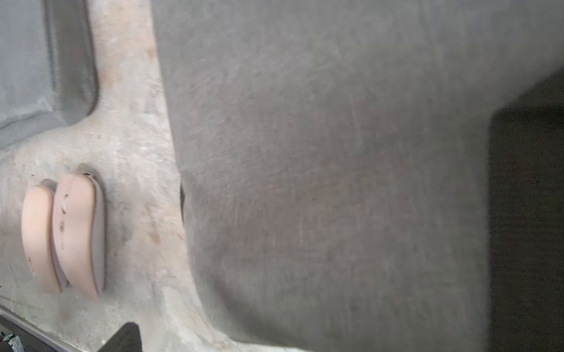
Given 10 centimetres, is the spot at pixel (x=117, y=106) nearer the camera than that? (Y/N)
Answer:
N
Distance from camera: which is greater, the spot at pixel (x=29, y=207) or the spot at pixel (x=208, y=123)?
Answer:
spot at pixel (x=29, y=207)
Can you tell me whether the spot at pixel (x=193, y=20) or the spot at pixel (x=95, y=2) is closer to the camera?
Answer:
spot at pixel (x=193, y=20)
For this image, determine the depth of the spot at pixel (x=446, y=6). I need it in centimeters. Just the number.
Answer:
8.6
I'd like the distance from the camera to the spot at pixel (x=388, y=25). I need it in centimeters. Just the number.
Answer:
9.2
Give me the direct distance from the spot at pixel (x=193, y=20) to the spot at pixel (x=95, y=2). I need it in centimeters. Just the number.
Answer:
14.9
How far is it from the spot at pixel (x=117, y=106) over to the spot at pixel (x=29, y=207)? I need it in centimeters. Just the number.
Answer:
17.1
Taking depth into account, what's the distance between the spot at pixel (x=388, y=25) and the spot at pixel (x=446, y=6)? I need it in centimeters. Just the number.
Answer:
1.5
